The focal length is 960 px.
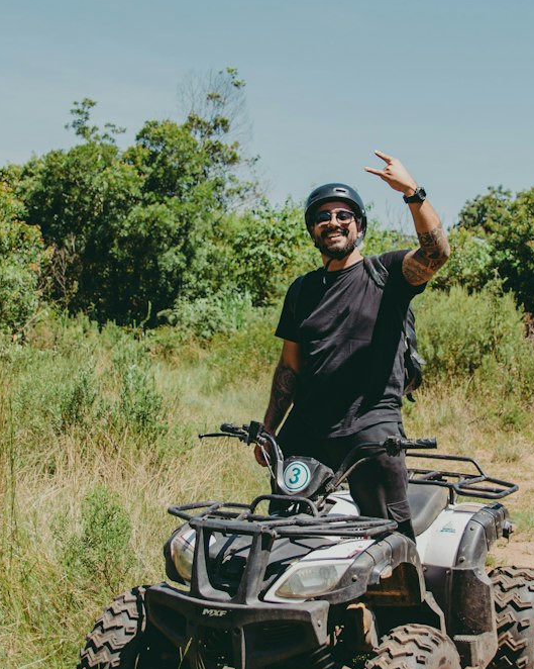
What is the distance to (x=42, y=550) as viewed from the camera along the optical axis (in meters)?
4.76

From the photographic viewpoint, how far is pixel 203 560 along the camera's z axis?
3.07 m

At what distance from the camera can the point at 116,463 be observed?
6806 millimetres

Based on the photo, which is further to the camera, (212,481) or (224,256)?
(224,256)

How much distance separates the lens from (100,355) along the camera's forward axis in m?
9.72

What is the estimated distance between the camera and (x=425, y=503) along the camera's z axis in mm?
4016

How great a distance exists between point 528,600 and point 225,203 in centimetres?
2377

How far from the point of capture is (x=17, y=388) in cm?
709

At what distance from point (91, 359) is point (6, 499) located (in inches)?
151

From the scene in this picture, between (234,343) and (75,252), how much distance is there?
5833 mm

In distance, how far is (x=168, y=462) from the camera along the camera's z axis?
7.06 m

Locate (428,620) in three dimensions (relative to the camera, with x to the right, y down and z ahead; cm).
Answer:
(65, 114, 372)

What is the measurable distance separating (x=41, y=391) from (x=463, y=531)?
4.30 metres

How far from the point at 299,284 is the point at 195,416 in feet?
17.9

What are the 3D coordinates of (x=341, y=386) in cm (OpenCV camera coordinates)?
(29, 20, 372)

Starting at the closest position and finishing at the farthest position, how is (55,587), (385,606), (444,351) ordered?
(385,606) < (55,587) < (444,351)

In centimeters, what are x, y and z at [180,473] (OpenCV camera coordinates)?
(-63, 101, 691)

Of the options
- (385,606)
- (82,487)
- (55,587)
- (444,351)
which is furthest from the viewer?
(444,351)

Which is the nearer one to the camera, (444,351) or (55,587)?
(55,587)

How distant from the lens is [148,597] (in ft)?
10.4

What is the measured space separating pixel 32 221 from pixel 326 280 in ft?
53.9

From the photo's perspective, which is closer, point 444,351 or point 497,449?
point 497,449

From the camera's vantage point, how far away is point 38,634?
4.12 meters
